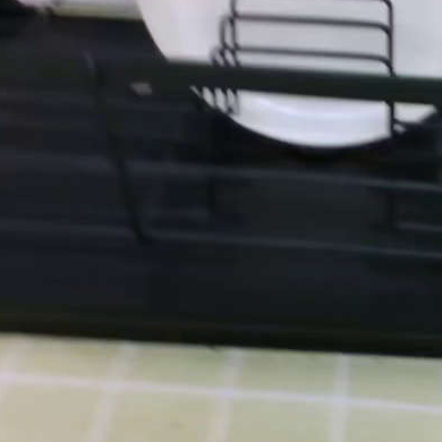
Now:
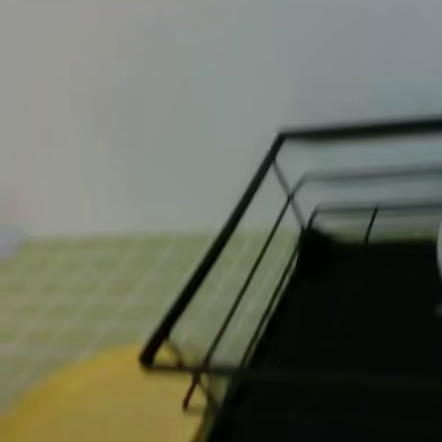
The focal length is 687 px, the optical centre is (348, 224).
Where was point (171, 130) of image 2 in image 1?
out of view
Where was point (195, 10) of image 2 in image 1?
out of view
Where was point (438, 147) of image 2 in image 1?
out of view
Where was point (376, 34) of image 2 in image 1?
out of view
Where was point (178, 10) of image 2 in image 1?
out of view
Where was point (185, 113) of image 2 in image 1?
out of view
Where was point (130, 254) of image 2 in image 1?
out of view
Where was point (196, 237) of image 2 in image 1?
out of view
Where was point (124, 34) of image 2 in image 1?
out of view
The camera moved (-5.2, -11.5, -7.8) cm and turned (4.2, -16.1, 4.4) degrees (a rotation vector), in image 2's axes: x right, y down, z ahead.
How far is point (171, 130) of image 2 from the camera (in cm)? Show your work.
Same point in image 1: out of view, so can't triangulate
Depth by eye ≈ 63.6 cm
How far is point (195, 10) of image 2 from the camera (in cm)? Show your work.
Same point in image 1: out of view, so can't triangulate
Depth by eye ≈ 55.0 cm
